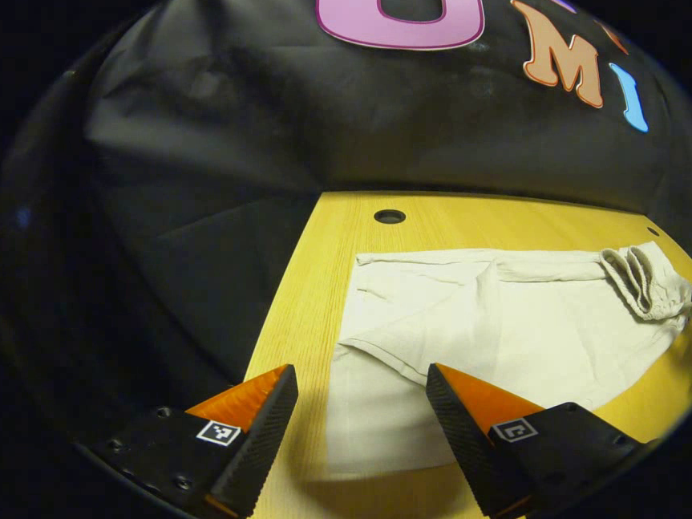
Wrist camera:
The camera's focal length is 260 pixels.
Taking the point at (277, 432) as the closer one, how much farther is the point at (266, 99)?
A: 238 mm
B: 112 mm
A
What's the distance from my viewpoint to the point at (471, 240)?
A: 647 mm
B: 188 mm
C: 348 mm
C
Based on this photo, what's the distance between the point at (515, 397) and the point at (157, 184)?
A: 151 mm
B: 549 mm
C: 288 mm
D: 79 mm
B
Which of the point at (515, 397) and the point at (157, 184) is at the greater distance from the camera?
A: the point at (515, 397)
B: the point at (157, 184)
B
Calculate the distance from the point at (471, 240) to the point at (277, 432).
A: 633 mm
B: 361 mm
B
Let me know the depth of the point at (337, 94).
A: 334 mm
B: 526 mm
A
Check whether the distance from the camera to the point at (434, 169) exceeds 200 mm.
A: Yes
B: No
A
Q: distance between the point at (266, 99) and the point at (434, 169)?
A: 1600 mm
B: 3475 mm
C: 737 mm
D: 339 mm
D
